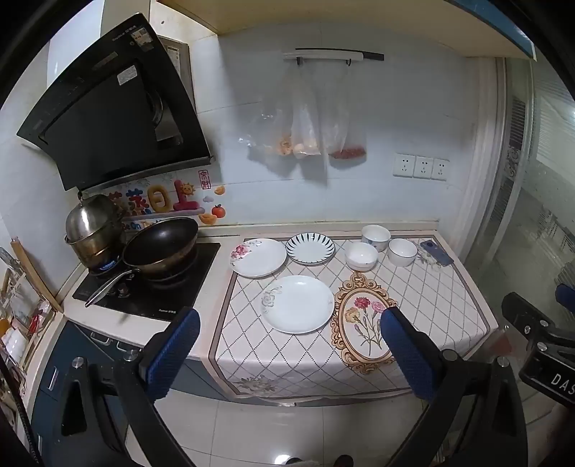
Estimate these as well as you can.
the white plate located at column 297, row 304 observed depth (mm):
629
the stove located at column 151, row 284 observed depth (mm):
698
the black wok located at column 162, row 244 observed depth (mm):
790
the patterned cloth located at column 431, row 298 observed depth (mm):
585
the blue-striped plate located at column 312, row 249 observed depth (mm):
829
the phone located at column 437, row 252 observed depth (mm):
745
